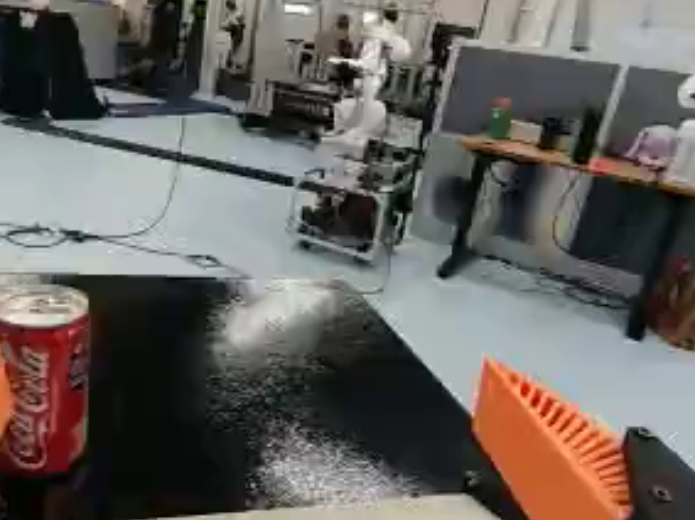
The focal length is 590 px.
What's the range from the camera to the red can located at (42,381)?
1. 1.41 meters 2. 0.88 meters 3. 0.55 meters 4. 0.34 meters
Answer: 4
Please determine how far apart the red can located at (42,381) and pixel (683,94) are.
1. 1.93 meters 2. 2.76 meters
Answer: 2
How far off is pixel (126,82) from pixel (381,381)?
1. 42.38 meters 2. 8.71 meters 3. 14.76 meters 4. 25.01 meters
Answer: 2
